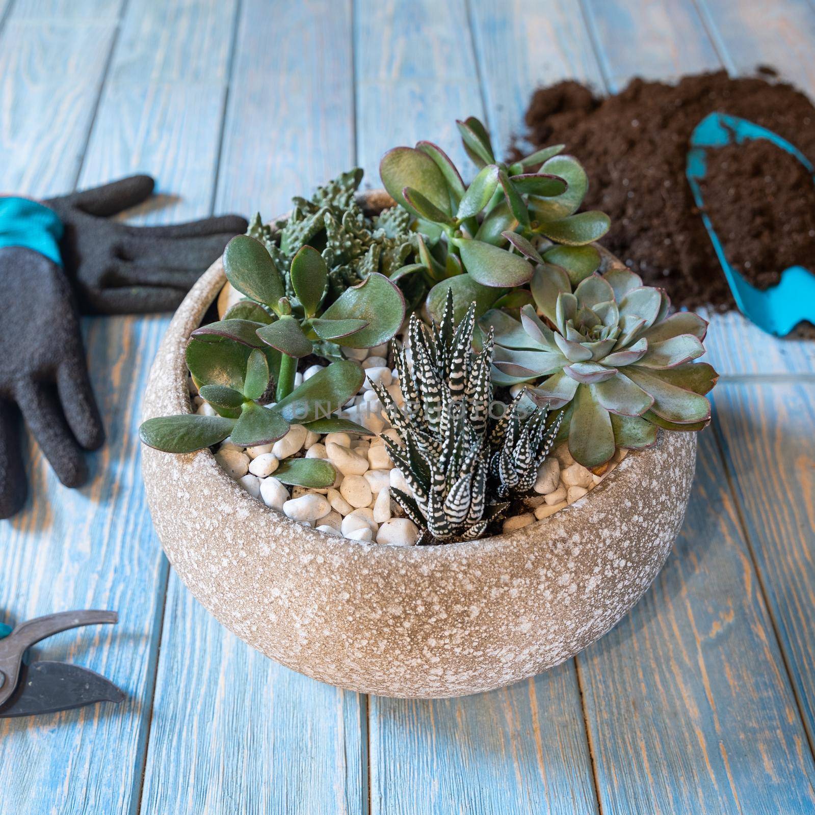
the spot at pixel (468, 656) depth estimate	0.499 m
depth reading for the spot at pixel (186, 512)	0.516 m
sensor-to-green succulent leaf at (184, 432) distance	0.509 m
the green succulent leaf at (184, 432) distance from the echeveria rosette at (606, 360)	0.190 m
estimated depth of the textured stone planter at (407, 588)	0.485 m
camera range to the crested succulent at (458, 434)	0.493 m
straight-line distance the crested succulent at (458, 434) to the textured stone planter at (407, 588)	0.067 m
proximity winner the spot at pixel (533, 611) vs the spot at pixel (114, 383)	The spot at pixel (533, 611)
